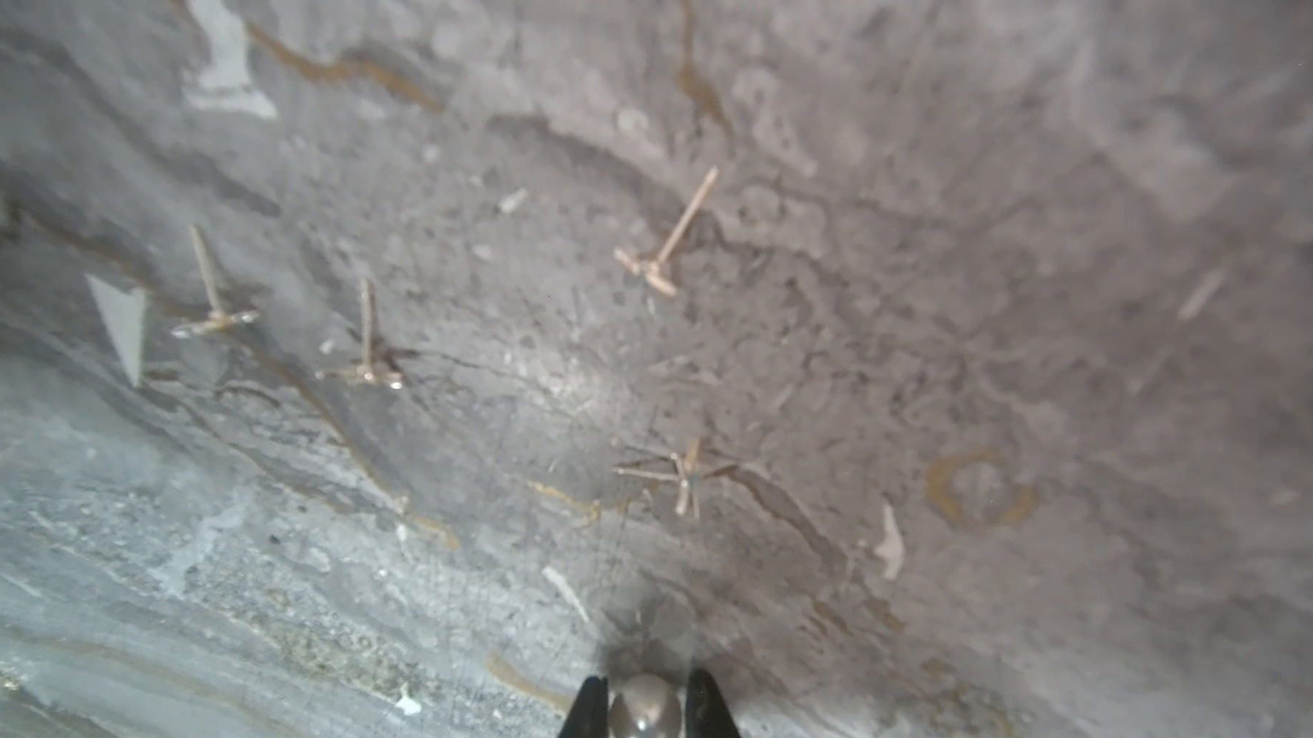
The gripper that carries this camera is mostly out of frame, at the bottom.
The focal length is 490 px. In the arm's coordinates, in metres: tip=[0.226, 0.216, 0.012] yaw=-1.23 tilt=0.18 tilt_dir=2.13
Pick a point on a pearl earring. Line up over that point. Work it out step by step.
Pearl earring: at (646, 713)
Spot straight below the gripper: (654, 705)
Offset right in the image ≈ 0.000 m
Offset up in the image ≈ 0.005 m
Image right, in the arm's axes = (cos(yaw), sin(yaw)) = (cos(-1.23), sin(-1.23)) = (0.334, -0.942)
Image up, in the arm's axes = (-sin(yaw), cos(yaw)) = (0.942, 0.334)
Move = offset right × image right + offset up × image up = 0.000 × (0.334, -0.942) + 0.005 × (0.942, 0.334) = (0.005, 0.002) m
Goal = tip + move = (0.226, 0.216) + (0.005, 0.002) = (0.231, 0.218) m
Length of the move = √(0.005² + 0.002²) = 0.005 m
Lined up before the move (within 0.02 m)? 0.005 < 0.02, so yes
